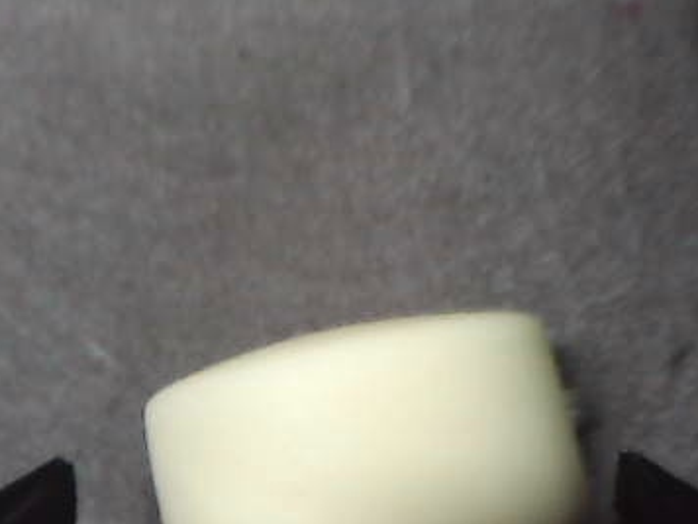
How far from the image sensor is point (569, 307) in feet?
0.515

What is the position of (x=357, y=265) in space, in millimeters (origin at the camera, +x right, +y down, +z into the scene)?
(2, 1, 157)

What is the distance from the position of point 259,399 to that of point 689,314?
0.272 feet

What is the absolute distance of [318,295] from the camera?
6.12 inches

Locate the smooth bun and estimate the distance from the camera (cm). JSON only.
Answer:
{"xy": [367, 464], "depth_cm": 11.4}

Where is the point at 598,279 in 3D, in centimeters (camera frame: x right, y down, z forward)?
(4.5, 0.3, 15.8)

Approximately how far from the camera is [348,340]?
4.73 inches

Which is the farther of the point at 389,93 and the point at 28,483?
the point at 389,93

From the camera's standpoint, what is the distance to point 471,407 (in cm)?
11.9

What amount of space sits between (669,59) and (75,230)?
0.114 m

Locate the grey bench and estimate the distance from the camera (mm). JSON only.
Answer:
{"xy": [291, 103], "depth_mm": 163}

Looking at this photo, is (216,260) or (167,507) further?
(216,260)

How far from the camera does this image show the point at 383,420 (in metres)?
0.116

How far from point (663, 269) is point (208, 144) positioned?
0.279 ft

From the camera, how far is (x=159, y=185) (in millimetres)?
159

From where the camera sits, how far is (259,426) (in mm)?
116

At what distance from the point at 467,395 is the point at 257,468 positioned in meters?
0.030

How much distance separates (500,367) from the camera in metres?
0.122
